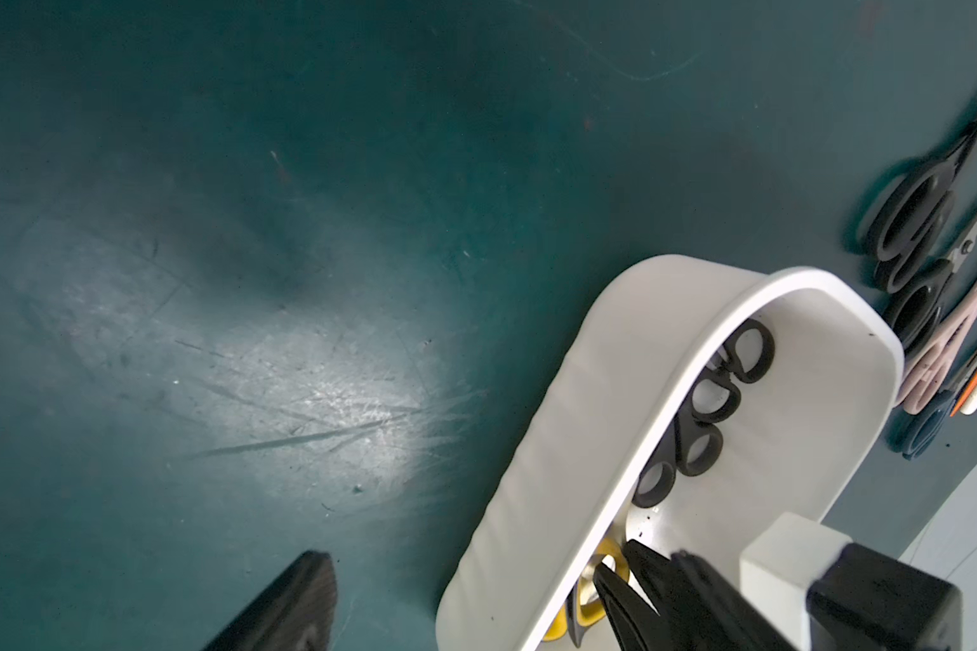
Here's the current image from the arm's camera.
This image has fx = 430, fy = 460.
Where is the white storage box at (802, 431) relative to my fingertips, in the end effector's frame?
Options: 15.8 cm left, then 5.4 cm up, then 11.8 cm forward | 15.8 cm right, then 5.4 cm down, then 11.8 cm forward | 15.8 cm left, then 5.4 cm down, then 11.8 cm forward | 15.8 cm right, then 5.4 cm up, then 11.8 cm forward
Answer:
15.8 cm right, then 5.4 cm down, then 11.8 cm forward
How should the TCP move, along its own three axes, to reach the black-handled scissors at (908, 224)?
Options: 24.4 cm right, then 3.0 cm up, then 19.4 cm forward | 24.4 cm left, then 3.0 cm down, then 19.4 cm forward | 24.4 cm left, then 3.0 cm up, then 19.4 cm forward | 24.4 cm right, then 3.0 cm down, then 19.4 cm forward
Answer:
24.4 cm right, then 3.0 cm up, then 19.4 cm forward
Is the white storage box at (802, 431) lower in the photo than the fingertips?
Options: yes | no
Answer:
no
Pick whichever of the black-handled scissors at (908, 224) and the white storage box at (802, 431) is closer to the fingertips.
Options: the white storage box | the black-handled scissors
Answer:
the white storage box
